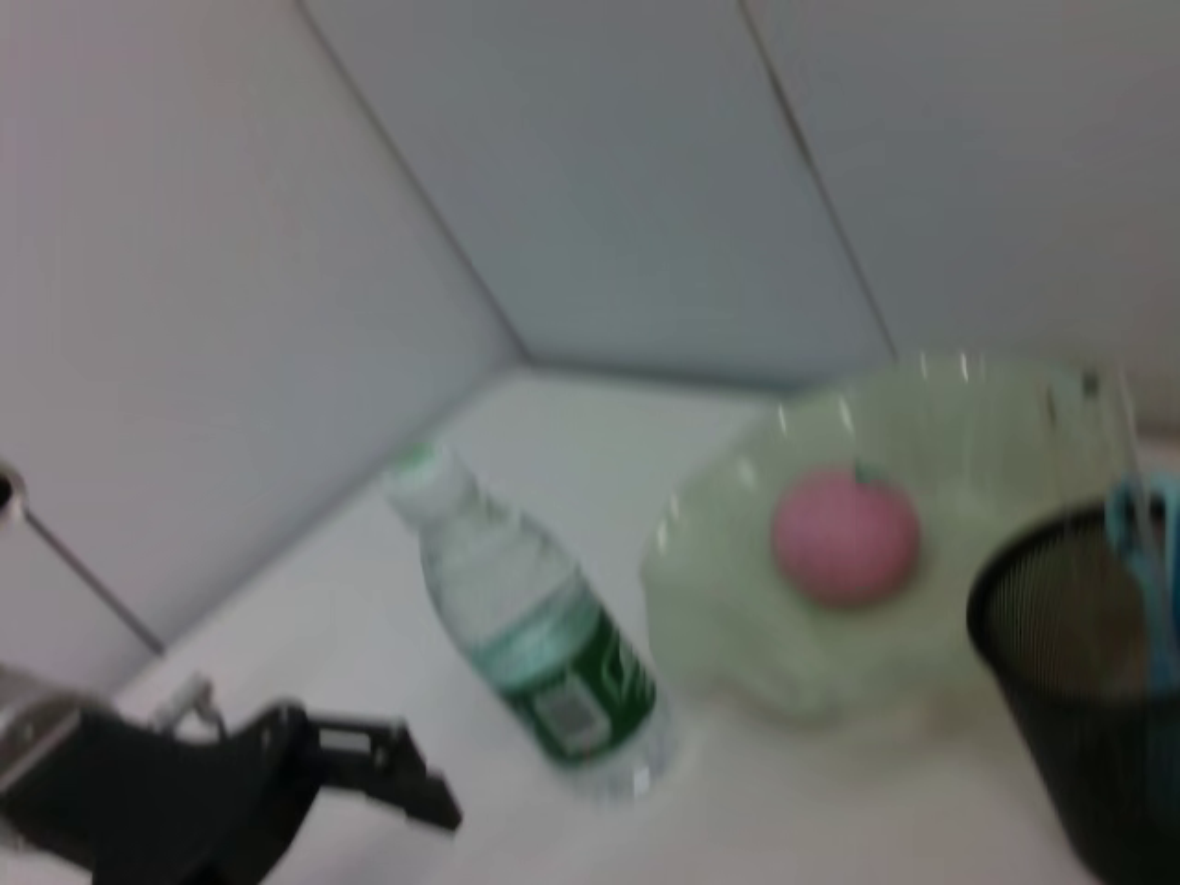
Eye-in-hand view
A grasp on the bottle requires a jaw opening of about 5.7 centimetres.
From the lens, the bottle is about 43.6 centimetres away.
